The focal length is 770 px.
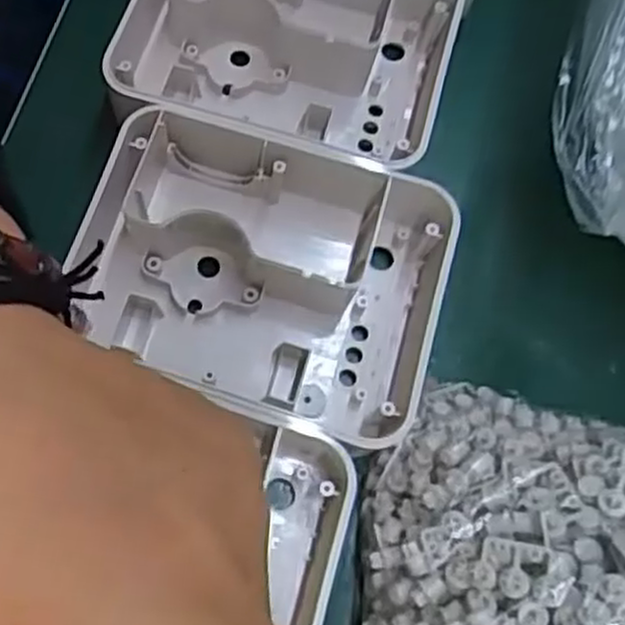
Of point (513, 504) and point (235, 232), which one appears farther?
point (235, 232)

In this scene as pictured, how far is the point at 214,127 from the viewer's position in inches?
10.99

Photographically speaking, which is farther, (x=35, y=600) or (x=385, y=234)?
(x=385, y=234)

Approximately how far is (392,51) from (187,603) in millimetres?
278

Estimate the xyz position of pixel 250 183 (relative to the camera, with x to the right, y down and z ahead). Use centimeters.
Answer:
(-2.5, -5.2, 30.3)

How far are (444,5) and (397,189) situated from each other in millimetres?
79

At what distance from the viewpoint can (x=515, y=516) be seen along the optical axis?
0.815ft

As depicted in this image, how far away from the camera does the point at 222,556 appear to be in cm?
12.6

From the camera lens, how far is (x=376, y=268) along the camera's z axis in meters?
0.310

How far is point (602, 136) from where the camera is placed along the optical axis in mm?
244

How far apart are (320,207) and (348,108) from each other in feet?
0.167

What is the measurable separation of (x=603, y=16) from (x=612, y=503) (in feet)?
0.475

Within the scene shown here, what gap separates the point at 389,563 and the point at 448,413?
55 millimetres

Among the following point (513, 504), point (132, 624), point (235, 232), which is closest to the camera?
point (132, 624)

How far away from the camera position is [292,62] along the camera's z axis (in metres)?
0.317

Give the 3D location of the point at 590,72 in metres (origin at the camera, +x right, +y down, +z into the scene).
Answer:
(0.084, -0.074, 0.244)

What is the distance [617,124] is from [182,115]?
0.474 ft

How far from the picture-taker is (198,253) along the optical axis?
0.302 m

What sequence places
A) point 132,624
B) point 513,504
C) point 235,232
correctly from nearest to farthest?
point 132,624 < point 513,504 < point 235,232

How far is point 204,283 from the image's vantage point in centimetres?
30.0

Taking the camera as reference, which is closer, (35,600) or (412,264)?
(35,600)

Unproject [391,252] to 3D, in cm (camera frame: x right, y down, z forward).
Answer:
(3.0, -2.5, 31.2)

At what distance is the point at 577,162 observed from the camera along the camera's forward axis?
243 millimetres
